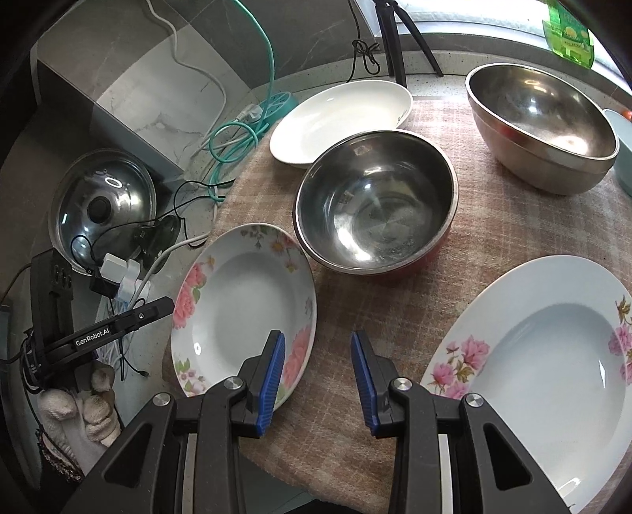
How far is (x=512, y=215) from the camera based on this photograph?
14.2 centimetres

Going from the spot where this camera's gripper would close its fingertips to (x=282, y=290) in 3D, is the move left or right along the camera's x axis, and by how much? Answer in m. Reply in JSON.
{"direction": "left", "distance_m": 0.031}

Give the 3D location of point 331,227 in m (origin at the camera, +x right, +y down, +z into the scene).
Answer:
(0.011, -0.036, 0.184)

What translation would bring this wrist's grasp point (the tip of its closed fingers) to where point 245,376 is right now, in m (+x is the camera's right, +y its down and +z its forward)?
(-0.028, 0.002, -0.046)

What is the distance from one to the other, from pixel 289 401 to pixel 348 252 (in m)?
0.128

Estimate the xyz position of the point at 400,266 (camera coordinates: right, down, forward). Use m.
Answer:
(0.043, -0.004, 0.121)

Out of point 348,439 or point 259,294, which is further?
point 259,294

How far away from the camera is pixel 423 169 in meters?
0.148

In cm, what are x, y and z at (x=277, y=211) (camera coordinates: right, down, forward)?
(-4.3, -6.9, 25.8)

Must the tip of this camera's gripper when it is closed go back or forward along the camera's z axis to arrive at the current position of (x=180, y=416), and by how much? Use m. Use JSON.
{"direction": "back", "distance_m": 0.068}

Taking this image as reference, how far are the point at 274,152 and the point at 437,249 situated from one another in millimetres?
214

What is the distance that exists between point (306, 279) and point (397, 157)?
4.49 inches

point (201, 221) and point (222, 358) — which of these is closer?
point (222, 358)

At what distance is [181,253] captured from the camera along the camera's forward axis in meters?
0.395

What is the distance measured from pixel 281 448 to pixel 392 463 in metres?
0.092

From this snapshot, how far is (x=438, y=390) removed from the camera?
4.44 inches

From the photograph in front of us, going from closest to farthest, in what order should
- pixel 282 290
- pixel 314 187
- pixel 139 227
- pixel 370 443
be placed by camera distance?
pixel 370 443
pixel 314 187
pixel 282 290
pixel 139 227

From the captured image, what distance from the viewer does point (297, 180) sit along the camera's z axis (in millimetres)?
265

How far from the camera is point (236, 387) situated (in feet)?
0.246

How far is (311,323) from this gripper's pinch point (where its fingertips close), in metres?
0.029

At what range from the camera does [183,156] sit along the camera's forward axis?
1.392ft

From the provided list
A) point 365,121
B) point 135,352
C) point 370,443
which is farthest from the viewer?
point 135,352

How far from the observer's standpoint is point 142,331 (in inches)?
15.05

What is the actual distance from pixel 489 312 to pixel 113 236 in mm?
665

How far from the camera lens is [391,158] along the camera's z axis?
163mm

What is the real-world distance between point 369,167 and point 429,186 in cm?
5.2

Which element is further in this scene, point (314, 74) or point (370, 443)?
point (314, 74)
